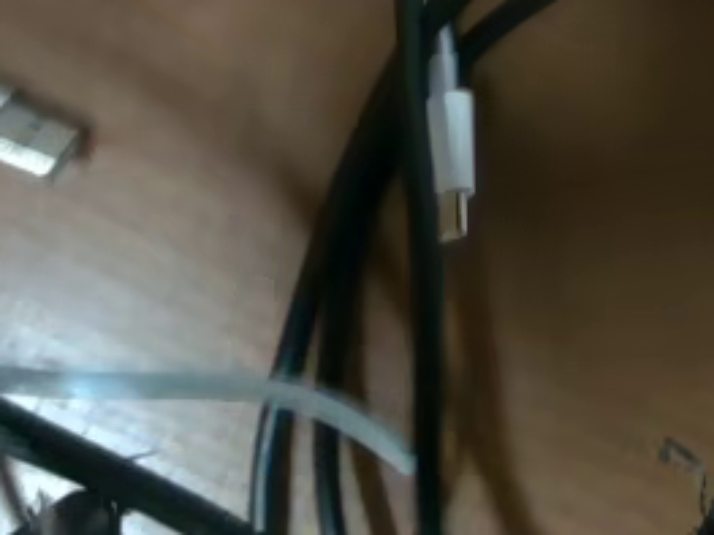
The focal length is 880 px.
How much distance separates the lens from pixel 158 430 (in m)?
0.15

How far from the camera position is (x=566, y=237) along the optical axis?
0.504 feet

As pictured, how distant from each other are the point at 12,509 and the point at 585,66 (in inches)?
4.94

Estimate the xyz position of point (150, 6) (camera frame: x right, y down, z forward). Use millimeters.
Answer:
(-34, -43, 148)

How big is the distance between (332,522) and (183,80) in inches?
3.17

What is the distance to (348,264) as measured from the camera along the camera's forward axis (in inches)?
6.00

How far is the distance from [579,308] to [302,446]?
0.05 m

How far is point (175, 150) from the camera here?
0.15m

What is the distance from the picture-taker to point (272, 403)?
0.505 ft

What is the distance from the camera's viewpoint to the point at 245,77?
0.490 ft

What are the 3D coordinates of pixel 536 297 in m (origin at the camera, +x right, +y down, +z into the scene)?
(0.032, 0.005, 0.154)

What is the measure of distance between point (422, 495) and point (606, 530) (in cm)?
3.5

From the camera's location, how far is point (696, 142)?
15.3 cm

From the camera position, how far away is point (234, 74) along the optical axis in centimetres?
14.9

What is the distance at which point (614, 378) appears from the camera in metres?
0.16

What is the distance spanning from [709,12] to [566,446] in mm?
81

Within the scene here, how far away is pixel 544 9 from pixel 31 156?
0.09 m

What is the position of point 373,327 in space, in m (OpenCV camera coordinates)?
(0.003, 0.010, 0.154)
